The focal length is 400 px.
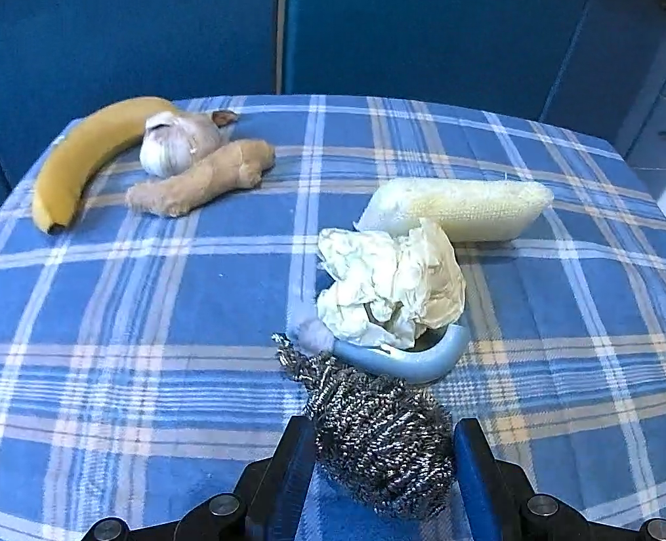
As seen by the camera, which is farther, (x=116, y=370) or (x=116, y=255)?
(x=116, y=255)

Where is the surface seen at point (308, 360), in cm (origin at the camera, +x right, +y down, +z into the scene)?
(-1.0, 3.4, 15.0)

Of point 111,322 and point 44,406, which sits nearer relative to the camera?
point 44,406

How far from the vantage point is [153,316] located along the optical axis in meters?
0.179

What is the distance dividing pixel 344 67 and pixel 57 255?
0.408m

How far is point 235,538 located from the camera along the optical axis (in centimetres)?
6.9

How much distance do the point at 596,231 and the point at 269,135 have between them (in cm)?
23.8

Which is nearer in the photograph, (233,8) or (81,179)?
(81,179)

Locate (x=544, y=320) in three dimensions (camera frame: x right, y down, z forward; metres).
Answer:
(0.107, 0.023, 0.184)

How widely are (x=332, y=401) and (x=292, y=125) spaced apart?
0.222m

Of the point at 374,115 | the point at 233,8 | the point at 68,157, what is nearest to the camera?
the point at 68,157

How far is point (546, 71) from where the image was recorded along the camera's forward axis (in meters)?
0.557

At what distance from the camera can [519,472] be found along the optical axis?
8.1 cm

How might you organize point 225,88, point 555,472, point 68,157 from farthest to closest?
point 225,88
point 68,157
point 555,472

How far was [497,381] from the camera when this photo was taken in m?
0.162

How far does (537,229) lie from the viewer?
227 millimetres

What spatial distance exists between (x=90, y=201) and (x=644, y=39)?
35.72 inches

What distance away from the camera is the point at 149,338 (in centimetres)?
17.1

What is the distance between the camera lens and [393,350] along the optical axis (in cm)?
15.1

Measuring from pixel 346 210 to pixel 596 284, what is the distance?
154 millimetres

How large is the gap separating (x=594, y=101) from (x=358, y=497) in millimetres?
836

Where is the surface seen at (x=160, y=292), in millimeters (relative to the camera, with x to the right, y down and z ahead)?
(-86, 9, 188)

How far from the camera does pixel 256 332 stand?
0.574 ft
